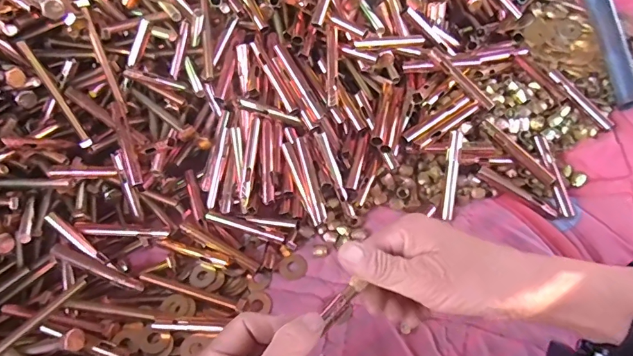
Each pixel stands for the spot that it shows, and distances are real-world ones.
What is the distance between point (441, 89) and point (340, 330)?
0.848ft

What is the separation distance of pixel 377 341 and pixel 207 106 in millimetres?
280

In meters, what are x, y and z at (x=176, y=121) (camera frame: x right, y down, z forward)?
(-0.138, -0.055, 0.428)

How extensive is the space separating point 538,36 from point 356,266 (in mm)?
405

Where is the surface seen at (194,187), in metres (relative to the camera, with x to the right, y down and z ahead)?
(-0.122, 0.009, 0.434)

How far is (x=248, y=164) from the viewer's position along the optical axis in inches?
16.49

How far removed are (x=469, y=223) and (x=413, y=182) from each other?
65 mm

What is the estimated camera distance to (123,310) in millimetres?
367

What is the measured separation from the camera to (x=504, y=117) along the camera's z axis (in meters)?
0.434

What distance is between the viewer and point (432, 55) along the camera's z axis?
442mm

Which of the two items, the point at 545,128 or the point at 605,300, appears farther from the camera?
the point at 545,128

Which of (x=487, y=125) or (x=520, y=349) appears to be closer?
(x=520, y=349)

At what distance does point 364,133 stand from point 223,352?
23.9cm

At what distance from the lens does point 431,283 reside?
26.2cm

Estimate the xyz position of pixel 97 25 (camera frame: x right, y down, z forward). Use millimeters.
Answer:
(-206, -143, 407)

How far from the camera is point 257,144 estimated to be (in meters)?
0.420

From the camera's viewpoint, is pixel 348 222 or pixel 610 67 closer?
pixel 348 222

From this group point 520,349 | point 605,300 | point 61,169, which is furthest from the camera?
point 61,169

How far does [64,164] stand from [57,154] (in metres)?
0.016

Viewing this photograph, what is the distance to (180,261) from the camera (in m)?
0.415

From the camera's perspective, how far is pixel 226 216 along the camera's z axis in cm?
41.9

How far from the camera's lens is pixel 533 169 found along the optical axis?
1.341 feet

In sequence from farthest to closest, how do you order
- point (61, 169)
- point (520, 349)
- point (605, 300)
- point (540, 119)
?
point (540, 119) > point (61, 169) > point (520, 349) > point (605, 300)
